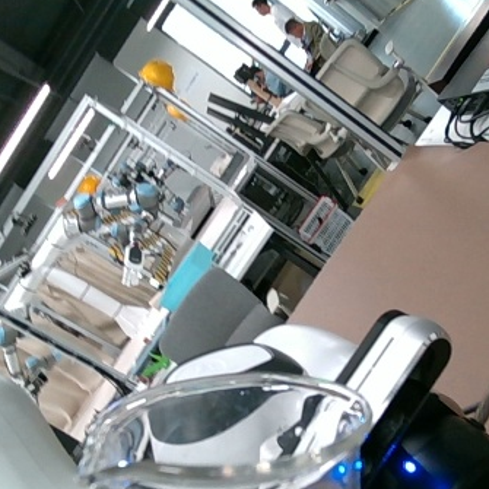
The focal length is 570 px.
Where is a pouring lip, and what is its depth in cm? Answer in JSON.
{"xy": [286, 467], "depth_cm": 9.9}
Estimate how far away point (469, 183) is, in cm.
93.7
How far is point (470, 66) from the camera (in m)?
1.113
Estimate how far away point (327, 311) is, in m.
1.171
